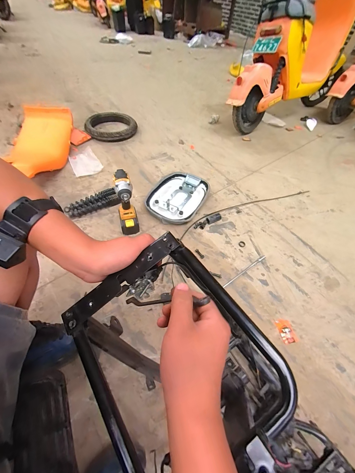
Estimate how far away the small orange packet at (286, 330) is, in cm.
66.8
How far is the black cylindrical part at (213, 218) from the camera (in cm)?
95.9
